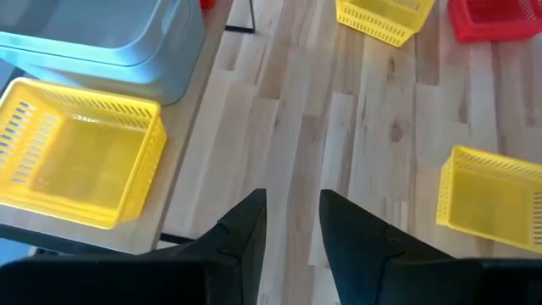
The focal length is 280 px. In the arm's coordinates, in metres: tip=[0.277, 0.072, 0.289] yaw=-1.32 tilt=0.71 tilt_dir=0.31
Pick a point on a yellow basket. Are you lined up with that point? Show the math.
Yellow basket: at (83, 135)
Going straight down, the gripper lands at: (292, 243)
Gap right in the image ≈ -0.226 m
Gap up in the image ≈ 0.103 m
Image right, in the arm's axes = (cos(yaw), sin(yaw)) = (cos(-1.32), sin(-1.32)) = (0.248, -0.969)
Image up, in the arm's axes = (-sin(yaw), cos(yaw)) = (0.969, 0.248)
Move = gap right × image right + gap up × image up = -0.226 × (0.248, -0.969) + 0.103 × (0.969, 0.248) = (0.044, 0.245) m
New position = tip + move = (0.277, 0.072) + (0.044, 0.245) = (0.321, 0.317) m
Distance to move = √(0.044² + 0.245²) = 0.249 m
Lined up (within 0.02 m)? 0.249 ≥ 0.02, so no
